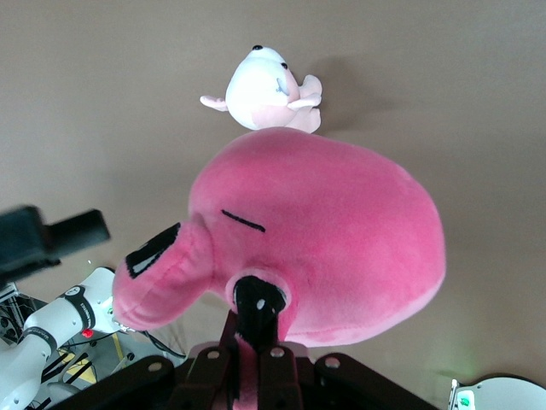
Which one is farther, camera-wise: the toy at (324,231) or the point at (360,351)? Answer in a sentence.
Out of the toy at (324,231) and the point at (360,351), the one further from the camera is the point at (360,351).
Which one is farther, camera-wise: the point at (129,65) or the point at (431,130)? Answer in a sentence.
Out of the point at (129,65) and the point at (431,130), the one further from the camera is the point at (129,65).
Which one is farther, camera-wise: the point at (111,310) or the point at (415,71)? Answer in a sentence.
Out of the point at (111,310) and the point at (415,71), the one further from the camera is the point at (111,310).
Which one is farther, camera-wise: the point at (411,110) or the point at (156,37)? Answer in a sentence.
Out of the point at (411,110) and the point at (156,37), the one further from the camera is the point at (156,37).
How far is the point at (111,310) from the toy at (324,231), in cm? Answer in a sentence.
The distance separating the point at (111,310) and the toy at (324,231) is roughly 106.2 cm.
